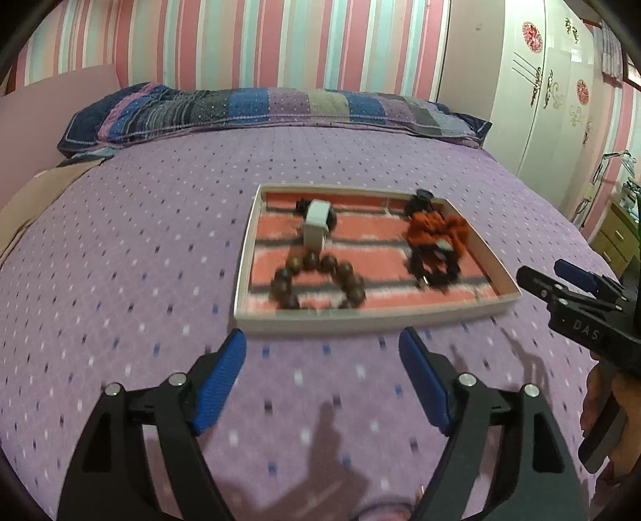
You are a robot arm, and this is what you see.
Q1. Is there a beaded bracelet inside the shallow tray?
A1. Yes, there is.

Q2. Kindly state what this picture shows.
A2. The picture shows a gripper with blue pads positioned before a tray of small accessories on a purple-covered bed in a room with striped wallpaper.

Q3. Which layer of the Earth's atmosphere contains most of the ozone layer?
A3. The stratosphere.

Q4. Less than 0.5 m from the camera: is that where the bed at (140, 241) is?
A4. yes

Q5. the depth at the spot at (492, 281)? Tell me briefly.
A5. Along the camera's viewing axis, the spot at (492, 281) is 0.292 m out.

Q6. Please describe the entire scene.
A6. A shallow, light-rimmed tray holding a dark beaded bracelet, hair accessories and a small pale object rests on a bed with a purple patterned cover. Dark gripper jaws with blue pads extend into the foreground, and part of a hand holding another dark device is visible at the right. Behind the bed are a multicoloured striped bedding item, striped wallpaper and a pale wardrobe with decorative motifs.

